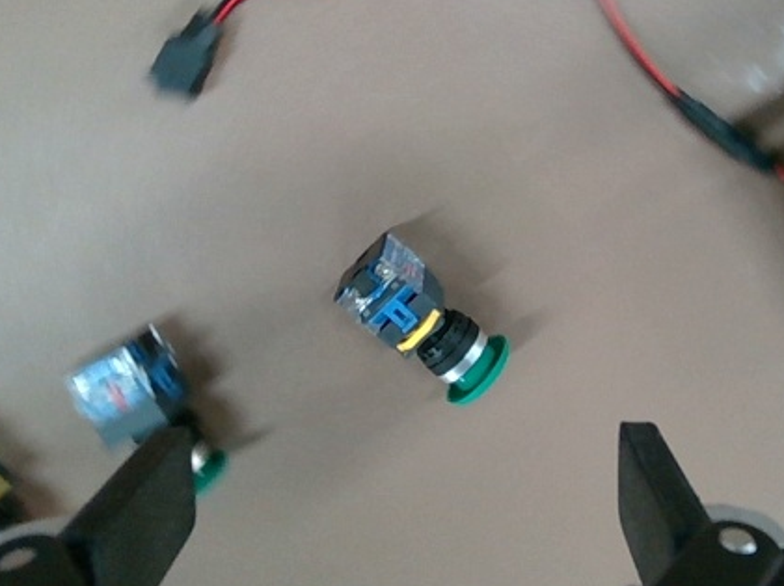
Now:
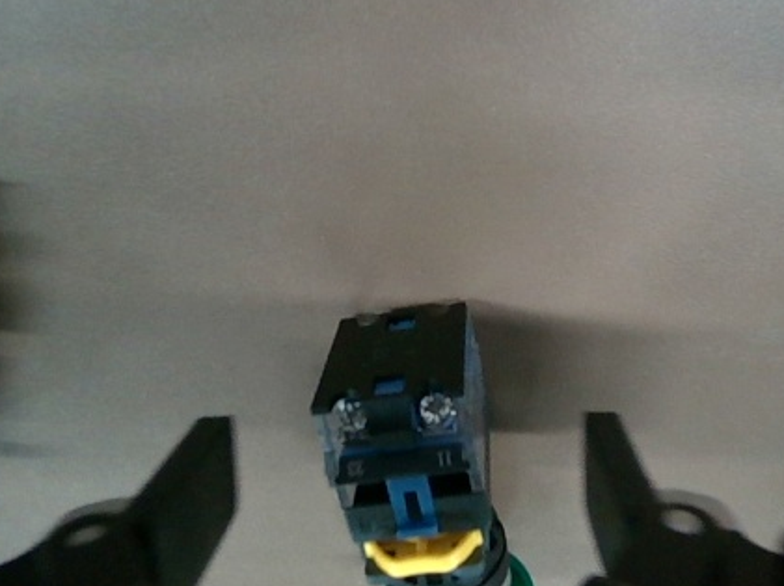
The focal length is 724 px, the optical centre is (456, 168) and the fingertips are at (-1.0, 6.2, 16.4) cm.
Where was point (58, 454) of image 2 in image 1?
[276, 427]
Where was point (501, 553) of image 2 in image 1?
[467, 323]
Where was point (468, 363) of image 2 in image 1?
[391, 249]
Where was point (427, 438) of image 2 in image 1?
[384, 283]
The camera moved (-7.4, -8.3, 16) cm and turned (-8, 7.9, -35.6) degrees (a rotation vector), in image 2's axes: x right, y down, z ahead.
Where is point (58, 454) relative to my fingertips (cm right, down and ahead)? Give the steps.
Match in image 1: (276, 427)
Lens distortion: small
With the camera's turn undone = (276, 427) rotated by (8, -7.9, 35.6) degrees = (86, 149)
Disparity in y = 149 - 454 = -305 px
Pixels from centre = 149 - 168 = -19 px
Depth = (focal length * move down - pixels from centre * move ahead) / disparity = (724 * (-8.3) - (-19) * 16) / (-305) = (-6009.2 - (-304)) / (-305) = -5705.2 / (-305) = 18.7 cm
Right of the camera ≈ -10.4 cm
Down from the camera ≈ 7.5 cm
From the fingertips = (right, down, depth) - fingertips = (-10.4, 7.5, 18.7) - (-1.0, 6.2, 16.4) = (-9.4, 1.3, 2.3) cm
Would the fingertips close on that exact spot? no
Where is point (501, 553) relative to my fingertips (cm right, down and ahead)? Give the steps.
Match in image 1: (467, 323)
Lens distortion: small
With the camera's turn undone = (467, 323) rotated by (8, -7.9, 35.6) degrees = (312, 175)
Disparity in y = 175 - 553 = -378 px
Pixels from centre = 175 - 168 = 7 px
Depth = (focal length * move down - pixels from centre * move ahead) / disparity = (724 * (-8.3) - 7 * 16) / (-378) = (-6009.2 - 112) / (-378) = -6121.2 / (-378) = 16.2 cm
Right of the camera = (x - centre x) * depth / focal length = (501 - 456) * 16.2 / 724 = 1.0 cm
Down from the camera = (y - centre y) * depth / focal length = (553 - 168) * 16.2 / 724 = 8.6 cm
From the fingertips = (right, down, depth) - fingertips = (1.0, 8.6, 16.2) - (-1.0, 6.2, 16.4) = (2.0, 2.4, -0.2) cm
Would the fingertips close on that exact spot? no
